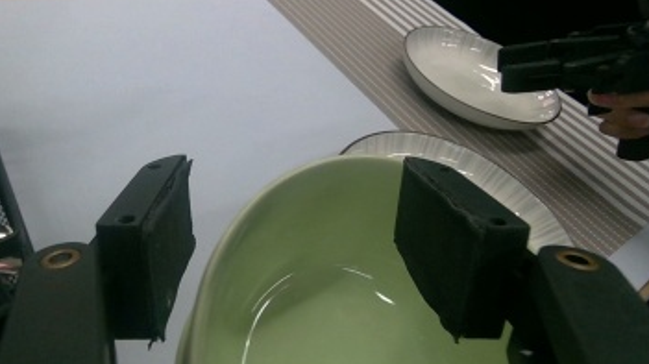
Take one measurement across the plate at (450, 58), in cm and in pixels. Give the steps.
Actual size ≈ 17.0 cm
Edge pixels: (406, 44), (553, 118)
Apparent size = √((553 - 406)² + (118 - 44)²) = 165 px
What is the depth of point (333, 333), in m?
0.175
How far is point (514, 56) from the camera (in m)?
0.373
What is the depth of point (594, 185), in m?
0.397
